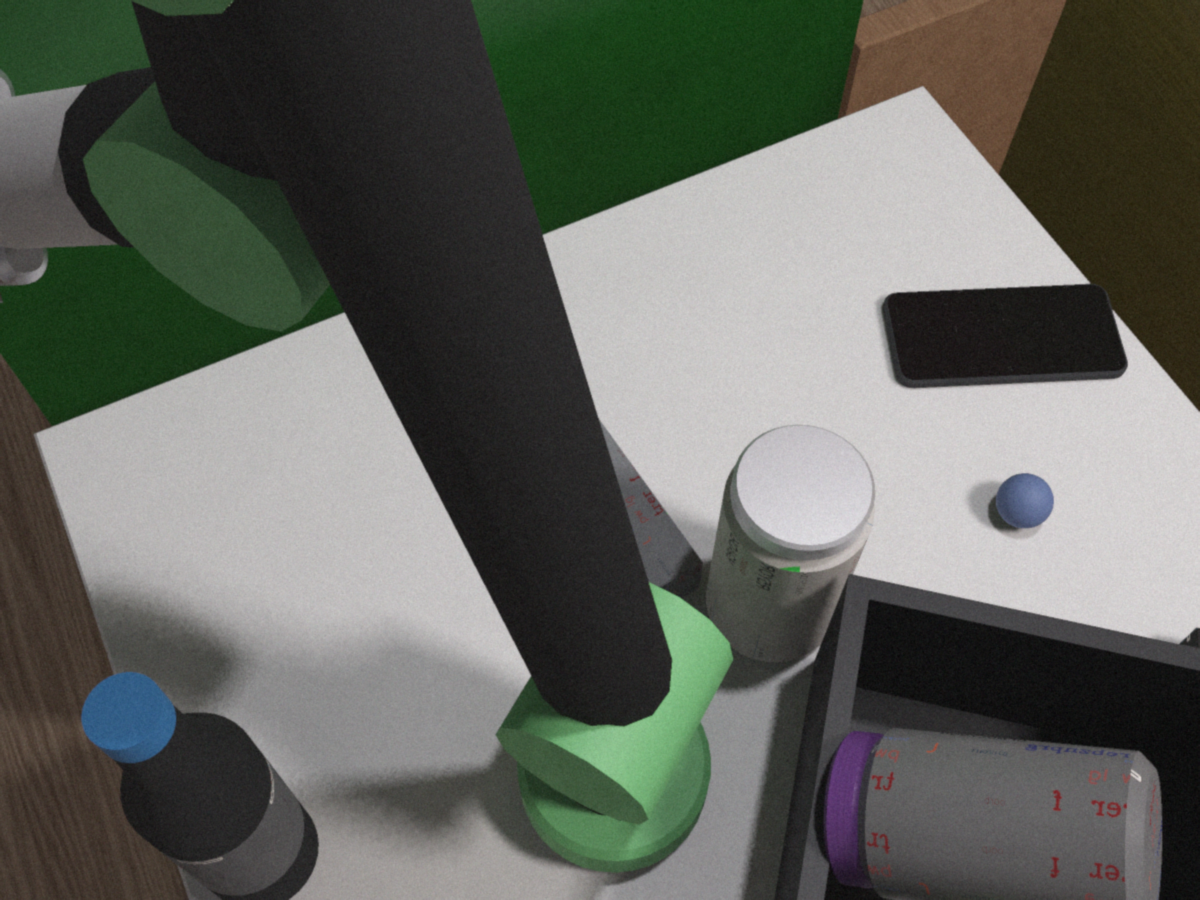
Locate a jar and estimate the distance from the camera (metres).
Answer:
(992, 818), 0.531 metres

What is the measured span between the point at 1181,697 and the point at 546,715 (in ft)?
1.050

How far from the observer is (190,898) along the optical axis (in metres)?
0.680

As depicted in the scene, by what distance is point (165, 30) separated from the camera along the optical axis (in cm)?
30.4

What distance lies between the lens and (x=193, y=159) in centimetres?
35.7

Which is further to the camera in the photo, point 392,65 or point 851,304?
point 851,304

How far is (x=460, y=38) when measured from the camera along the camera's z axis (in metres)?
0.291

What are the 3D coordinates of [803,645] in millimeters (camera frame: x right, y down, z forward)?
(111, 107, 721)

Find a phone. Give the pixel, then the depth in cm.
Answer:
[1003, 336], 84.2 cm

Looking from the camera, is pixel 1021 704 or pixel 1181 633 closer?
pixel 1021 704

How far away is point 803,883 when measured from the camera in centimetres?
56.7

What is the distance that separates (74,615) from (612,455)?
48.22 inches

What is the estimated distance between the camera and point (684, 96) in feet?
3.291

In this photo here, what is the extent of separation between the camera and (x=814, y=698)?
688 millimetres

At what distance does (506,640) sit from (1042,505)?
1.044 ft

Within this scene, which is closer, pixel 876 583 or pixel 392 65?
pixel 392 65

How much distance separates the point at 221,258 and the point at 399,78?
5.15 inches

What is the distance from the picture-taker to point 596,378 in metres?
0.837

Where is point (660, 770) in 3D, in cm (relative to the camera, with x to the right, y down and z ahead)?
(2.6, 13.7, 56.1)
